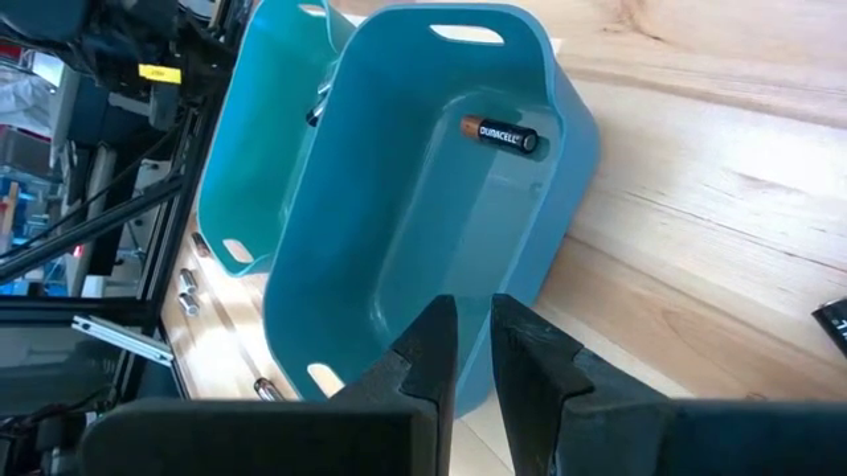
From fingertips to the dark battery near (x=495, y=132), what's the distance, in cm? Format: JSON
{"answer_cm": 15.8}
